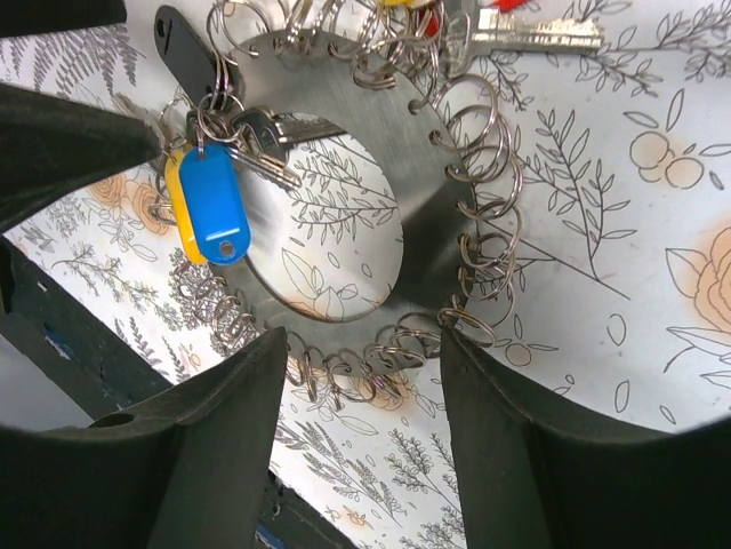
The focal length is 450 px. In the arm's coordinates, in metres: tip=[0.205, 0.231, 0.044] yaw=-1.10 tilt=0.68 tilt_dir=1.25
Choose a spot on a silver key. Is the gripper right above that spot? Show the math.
Silver key: at (493, 29)
Where the gripper would land: (402, 301)
Error right in the picture ≈ 0.025 m
Error up in the picture ≈ 0.092 m
Picture right, in the arm's axes = (cos(yaw), sin(yaw)) = (cos(-1.10), sin(-1.10)) = (0.454, -0.891)
Picture up, in the arm's axes = (-sin(yaw), cos(yaw)) = (0.891, 0.454)
Move = error right × picture right + error up × picture up = 0.025 × (0.454, -0.891) + 0.092 × (0.891, 0.454) = (0.093, 0.019) m
Goal = tip + move = (0.205, 0.231) + (0.093, 0.019) = (0.298, 0.250) m
Length of the move = √(0.093² + 0.019²) = 0.095 m
Lined up (within 0.02 m)? 0.095 ≥ 0.02, so no
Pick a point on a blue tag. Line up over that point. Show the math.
Blue tag: at (209, 183)
Where the gripper would land: (402, 301)
Error right in the picture ≈ -0.078 m
Error up in the picture ≈ 0.041 m
Picture right, in the arm's axes = (cos(yaw), sin(yaw)) = (cos(-1.10), sin(-1.10)) = (0.454, -0.891)
Picture up, in the arm's axes = (-sin(yaw), cos(yaw)) = (0.891, 0.454)
Move = error right × picture right + error up × picture up = -0.078 × (0.454, -0.891) + 0.041 × (0.891, 0.454) = (0.001, 0.088) m
Goal = tip + move = (0.205, 0.231) + (0.001, 0.088) = (0.206, 0.319) m
Length of the move = √(0.001² + 0.088²) = 0.088 m
Lined up before moving (within 0.02 m)? 0.088 ≥ 0.02, so no
